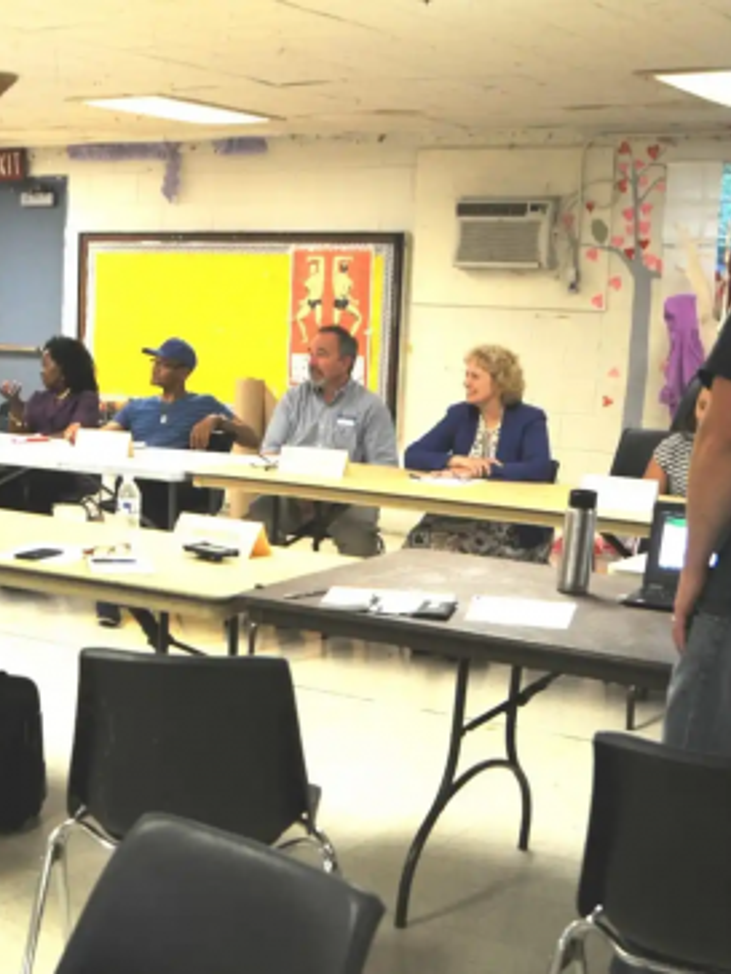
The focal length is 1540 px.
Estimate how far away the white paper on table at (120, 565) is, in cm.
403.9
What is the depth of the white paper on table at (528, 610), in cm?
341.0
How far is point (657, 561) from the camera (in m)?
3.56
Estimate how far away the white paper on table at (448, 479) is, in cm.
606.4
